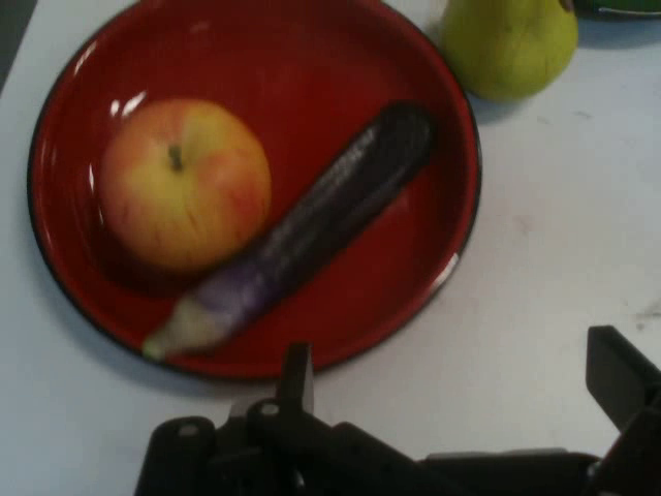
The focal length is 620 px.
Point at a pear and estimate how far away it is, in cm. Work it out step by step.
Pixel: (509, 43)
Edge pixels: (441, 52), (574, 52)
Span in pixels = 574 - 441 = 133 px
Real span: about 7.4 cm
Depth = focal length * real span / span in pixels = 620 * 7.4 / 133 = 34.5 cm
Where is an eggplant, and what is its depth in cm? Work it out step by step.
Pixel: (305, 233)
Edge pixels: (174, 356), (430, 115)
Span in pixels = sqrt((430 - 174)^2 + (356 - 115)^2) = 352 px
Real span: about 19.0 cm
Depth = focal length * real span / span in pixels = 620 * 19.0 / 352 = 33.5 cm
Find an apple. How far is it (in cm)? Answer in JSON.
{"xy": [186, 198], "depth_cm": 28.6}
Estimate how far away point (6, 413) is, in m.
0.32
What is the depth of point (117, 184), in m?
0.29
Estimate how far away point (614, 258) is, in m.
0.36
